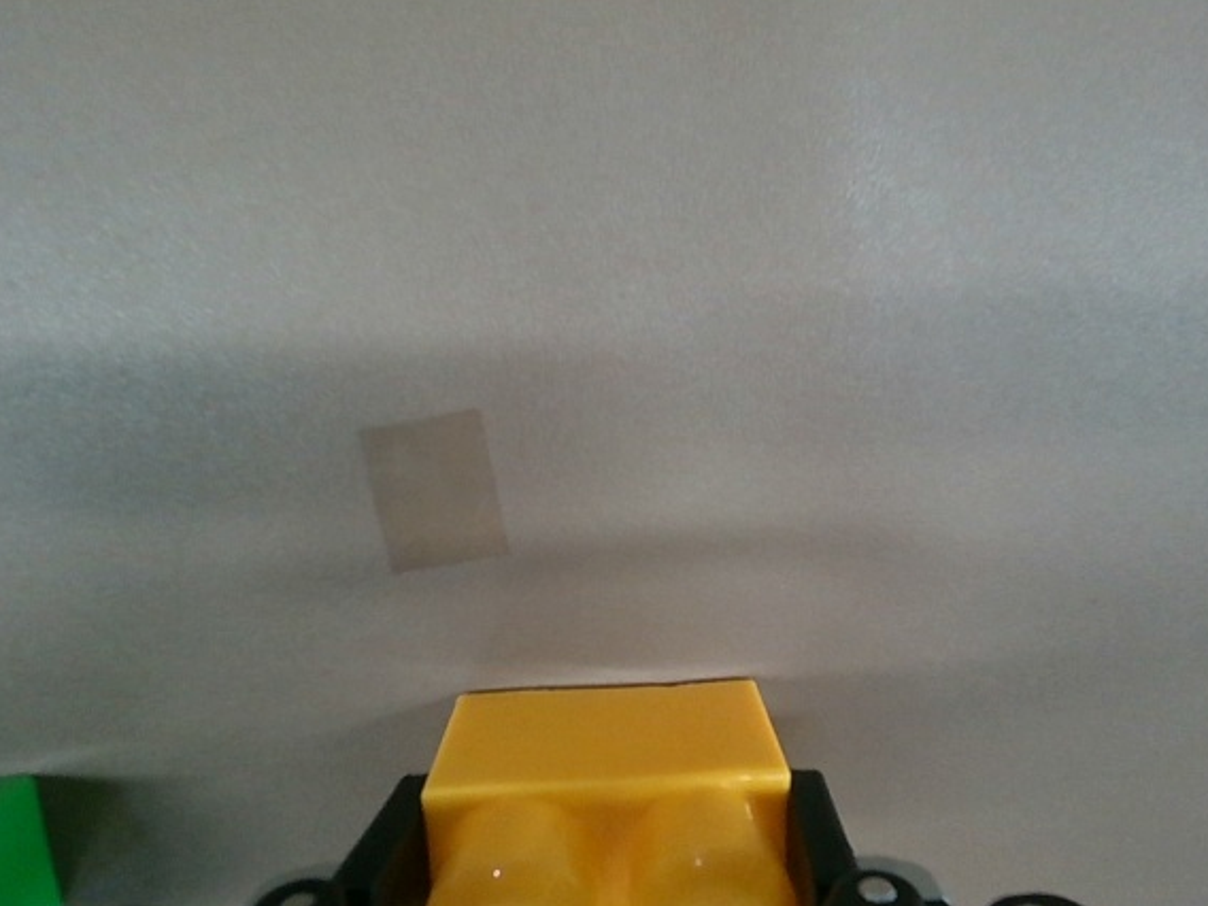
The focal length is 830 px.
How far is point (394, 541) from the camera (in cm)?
16.3
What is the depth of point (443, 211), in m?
0.15
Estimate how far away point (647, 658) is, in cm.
17.2
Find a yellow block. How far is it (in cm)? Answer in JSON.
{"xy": [590, 815], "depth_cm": 13.5}
